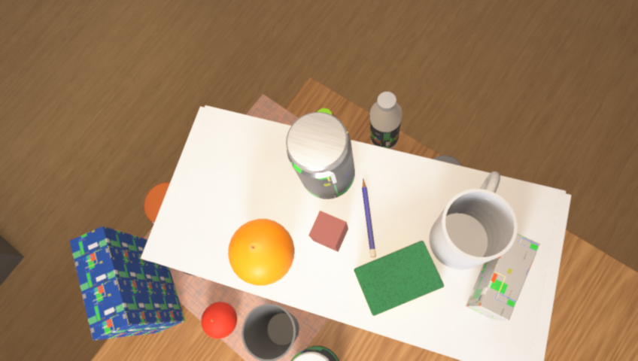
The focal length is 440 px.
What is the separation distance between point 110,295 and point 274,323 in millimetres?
288

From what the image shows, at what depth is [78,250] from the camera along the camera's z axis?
0.677 m

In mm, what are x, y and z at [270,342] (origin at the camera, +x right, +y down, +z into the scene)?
(-86, 286, 783)

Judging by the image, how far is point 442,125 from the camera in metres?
1.728

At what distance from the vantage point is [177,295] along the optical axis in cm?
83.9

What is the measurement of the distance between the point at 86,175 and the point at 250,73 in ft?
2.656

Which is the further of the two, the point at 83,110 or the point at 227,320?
the point at 83,110

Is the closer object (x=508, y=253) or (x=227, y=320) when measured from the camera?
(x=508, y=253)

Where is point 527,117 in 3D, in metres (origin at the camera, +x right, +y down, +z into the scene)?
(0.799, -0.240, 1.695)

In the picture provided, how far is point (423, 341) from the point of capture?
0.506m

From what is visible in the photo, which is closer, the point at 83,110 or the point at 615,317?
the point at 615,317

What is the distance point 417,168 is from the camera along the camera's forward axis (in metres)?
0.562

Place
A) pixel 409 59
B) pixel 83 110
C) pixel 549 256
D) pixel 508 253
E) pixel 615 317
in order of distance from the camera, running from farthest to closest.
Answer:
pixel 83 110 → pixel 409 59 → pixel 615 317 → pixel 549 256 → pixel 508 253

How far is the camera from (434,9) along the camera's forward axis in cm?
187.3

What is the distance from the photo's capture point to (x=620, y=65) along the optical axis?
5.604ft

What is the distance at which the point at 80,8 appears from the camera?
2.103m

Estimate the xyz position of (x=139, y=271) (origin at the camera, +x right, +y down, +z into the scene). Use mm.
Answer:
(-298, 152, 735)

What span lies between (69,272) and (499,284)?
176.3 cm

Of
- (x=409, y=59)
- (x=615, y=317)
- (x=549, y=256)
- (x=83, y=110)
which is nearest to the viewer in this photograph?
(x=549, y=256)

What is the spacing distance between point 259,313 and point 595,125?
1.519 meters

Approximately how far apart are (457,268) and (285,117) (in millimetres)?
523

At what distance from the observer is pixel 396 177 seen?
56.2 cm

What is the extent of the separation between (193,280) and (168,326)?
0.305 ft
